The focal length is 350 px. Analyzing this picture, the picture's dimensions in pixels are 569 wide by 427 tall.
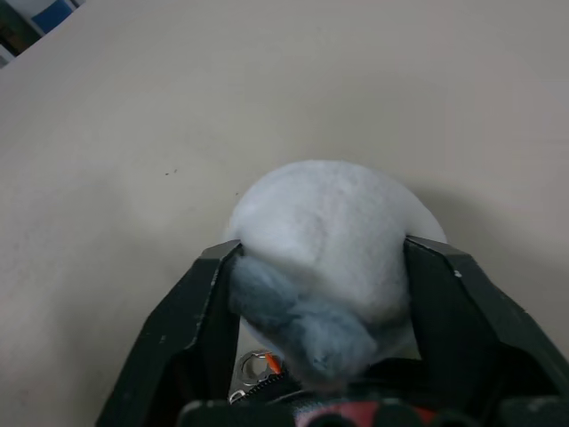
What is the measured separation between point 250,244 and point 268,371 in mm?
53

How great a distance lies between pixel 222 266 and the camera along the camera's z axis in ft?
0.26

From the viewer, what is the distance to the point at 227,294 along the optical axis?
7.8 cm

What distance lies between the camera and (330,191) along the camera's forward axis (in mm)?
93

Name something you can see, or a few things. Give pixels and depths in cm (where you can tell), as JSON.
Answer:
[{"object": "small pale fluffy ball", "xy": [324, 223], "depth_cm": 8.7}, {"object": "metal ring", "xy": [252, 365]}]

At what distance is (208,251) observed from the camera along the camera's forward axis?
8.7 centimetres

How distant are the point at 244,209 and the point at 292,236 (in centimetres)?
2.1

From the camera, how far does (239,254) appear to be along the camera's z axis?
9.0 cm

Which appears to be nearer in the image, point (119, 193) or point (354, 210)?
point (354, 210)

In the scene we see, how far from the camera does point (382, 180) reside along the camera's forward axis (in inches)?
3.80

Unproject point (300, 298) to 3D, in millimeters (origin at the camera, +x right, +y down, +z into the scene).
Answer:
(5, 19, 79)

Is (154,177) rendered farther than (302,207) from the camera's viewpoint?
Yes

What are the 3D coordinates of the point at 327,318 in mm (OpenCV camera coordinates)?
(10, 22, 74)

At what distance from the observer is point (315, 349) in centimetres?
7.1

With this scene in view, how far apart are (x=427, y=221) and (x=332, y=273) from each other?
3.8 centimetres

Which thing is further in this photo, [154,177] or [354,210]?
[154,177]

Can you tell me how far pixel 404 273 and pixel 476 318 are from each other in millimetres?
25

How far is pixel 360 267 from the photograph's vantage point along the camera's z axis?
0.08 m
